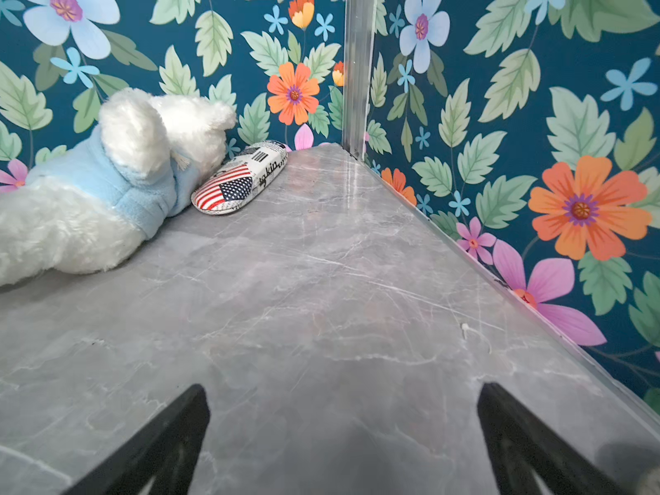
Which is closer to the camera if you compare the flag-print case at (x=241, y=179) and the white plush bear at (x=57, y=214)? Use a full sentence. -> Comparing the flag-print case at (x=241, y=179) and the white plush bear at (x=57, y=214), the smaller distance from the camera belongs to the white plush bear.
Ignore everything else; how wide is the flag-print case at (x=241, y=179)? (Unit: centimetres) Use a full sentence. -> A gripper closing on the flag-print case at (x=241, y=179) needs an opening of about 5.9 cm.
